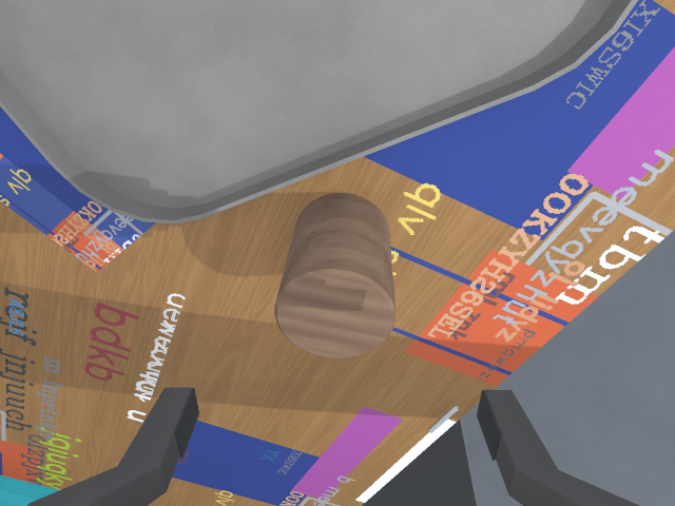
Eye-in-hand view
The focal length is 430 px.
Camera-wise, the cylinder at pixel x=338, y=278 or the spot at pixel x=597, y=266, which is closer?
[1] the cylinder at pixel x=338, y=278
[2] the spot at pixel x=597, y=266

[1] the cylinder at pixel x=338, y=278

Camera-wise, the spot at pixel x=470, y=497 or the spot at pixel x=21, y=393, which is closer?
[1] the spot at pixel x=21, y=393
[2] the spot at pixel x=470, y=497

[1] the spot at pixel x=21, y=393

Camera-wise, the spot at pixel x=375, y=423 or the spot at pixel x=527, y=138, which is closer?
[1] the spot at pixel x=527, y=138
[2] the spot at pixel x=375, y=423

[1] the spot at pixel x=527, y=138

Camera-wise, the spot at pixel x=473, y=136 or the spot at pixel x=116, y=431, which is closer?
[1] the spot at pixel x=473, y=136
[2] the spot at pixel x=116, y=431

[1] the spot at pixel x=473, y=136

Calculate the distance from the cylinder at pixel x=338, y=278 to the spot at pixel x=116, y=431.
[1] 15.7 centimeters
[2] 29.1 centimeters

[2] 29.1 centimeters

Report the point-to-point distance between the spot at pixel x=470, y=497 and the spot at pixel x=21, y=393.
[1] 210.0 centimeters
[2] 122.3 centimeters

[1] 210.0 centimeters

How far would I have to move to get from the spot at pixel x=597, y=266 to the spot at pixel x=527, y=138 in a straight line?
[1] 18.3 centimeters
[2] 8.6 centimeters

[2] 8.6 centimeters

